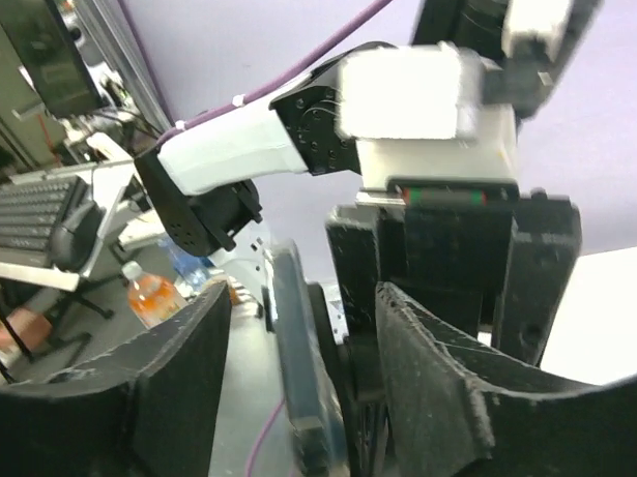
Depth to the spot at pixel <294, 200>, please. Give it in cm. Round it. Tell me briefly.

Looks like 80 centimetres.

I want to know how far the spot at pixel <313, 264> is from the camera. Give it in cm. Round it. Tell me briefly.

88 centimetres.

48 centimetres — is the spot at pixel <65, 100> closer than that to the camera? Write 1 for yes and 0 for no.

0

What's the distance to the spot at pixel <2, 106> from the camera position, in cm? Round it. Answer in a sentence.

The depth is 446 centimetres.

